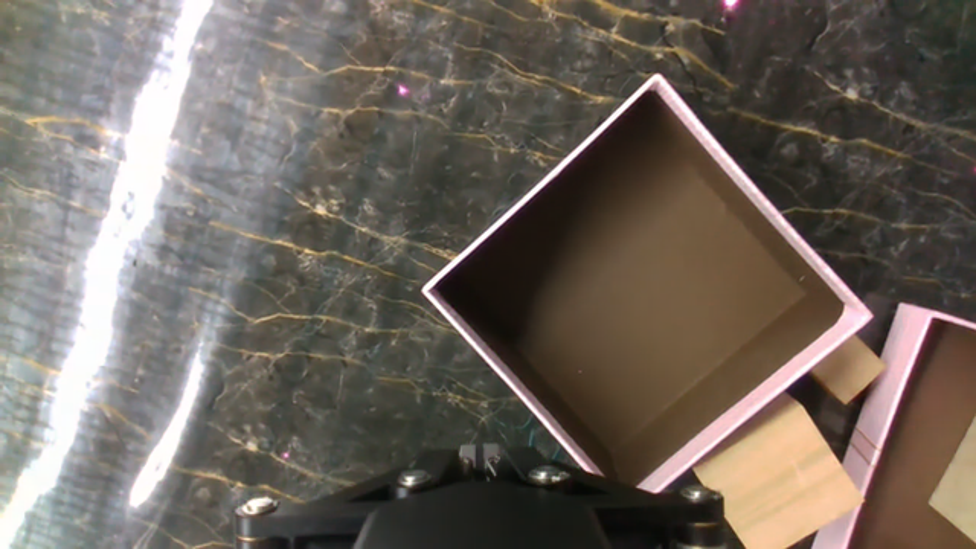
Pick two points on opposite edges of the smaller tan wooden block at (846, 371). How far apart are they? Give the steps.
Actual size ≈ 2.8 cm
Endpoints: (828, 390), (868, 350)
Apparent size = √((868 − 828)² + (390 − 350)²) = 57 px
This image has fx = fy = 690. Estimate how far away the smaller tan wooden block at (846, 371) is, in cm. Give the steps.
Depth = focal length × actual size / apparent size = 690 × 2.8 / 57 = 33.9 cm
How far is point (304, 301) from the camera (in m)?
0.397
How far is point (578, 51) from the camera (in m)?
0.372
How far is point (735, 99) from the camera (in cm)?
37.0
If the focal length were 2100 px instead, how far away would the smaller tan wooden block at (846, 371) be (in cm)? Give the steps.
Depth = focal length × actual size / apparent size = 2100 × 2.8 / 57 = 103.2 cm
